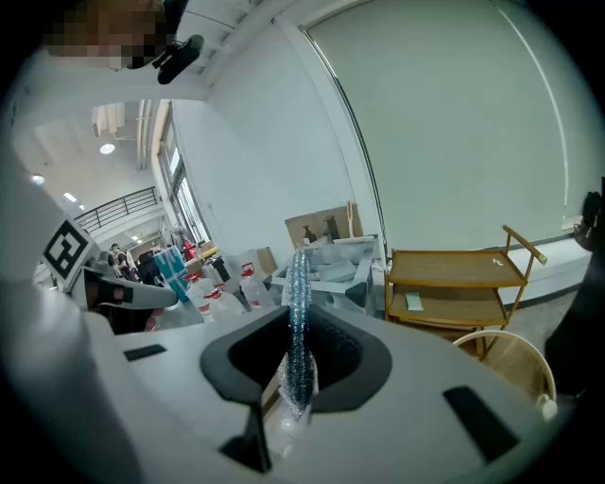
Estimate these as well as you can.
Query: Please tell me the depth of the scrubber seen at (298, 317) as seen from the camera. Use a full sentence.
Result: The scrubber seen at (298, 317) appears at a camera distance of 0.10 meters.
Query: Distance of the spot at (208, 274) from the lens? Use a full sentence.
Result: In camera coordinates, the spot at (208, 274) has a depth of 1.29 meters.
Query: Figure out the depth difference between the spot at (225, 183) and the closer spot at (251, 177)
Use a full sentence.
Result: The spot at (225, 183) sits deeper in the scene than the spot at (251, 177), by 0.27 meters.
